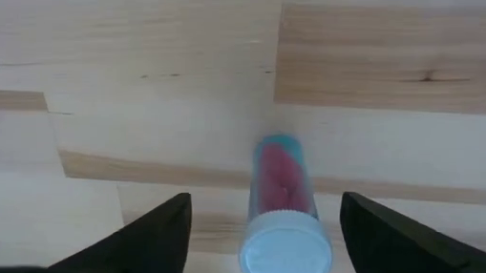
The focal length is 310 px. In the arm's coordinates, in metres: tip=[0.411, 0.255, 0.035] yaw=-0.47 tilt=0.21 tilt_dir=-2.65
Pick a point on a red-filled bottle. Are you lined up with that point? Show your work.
Red-filled bottle: pixel (283, 218)
Where the gripper would land: (267, 205)
Offset right in the picture ≈ 0.004 m
Offset up in the picture ≈ 0.013 m, after correcting for the viewing angle (in raw pixels, the point is below the landing spot)
Picture right, in the arm's axes = (cos(yaw), sin(yaw)) = (cos(-0.47), sin(-0.47)) = (0.892, -0.453)
Picture up, in the arm's axes = (-sin(yaw), cos(yaw)) = (0.453, 0.892)
Move = offset right · picture right + offset up · picture up = 0.004 · (0.892, -0.453) + 0.013 · (0.453, 0.892) = (0.009, 0.010) m
New position = tip + move = (0.411, 0.255) + (0.009, 0.010) = (0.420, 0.265) m
Length of the move = √(0.009² + 0.010²) = 0.013 m
Lined up (within 0.02 m)? 0.013 < 0.02, so yes
